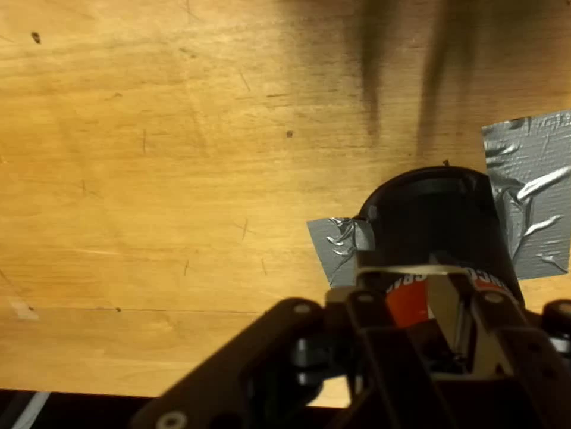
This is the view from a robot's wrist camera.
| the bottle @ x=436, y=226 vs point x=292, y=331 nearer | Point x=292, y=331. |
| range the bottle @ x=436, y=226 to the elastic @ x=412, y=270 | 3.0 cm. |
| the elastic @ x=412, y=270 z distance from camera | 21.5 cm. |
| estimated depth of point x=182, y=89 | 25.0 cm. |
